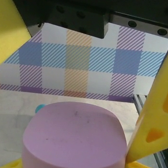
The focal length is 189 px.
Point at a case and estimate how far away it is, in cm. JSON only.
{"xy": [72, 150], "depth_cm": 6.2}
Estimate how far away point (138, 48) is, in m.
0.638
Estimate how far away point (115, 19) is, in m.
0.127
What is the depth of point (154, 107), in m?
0.066
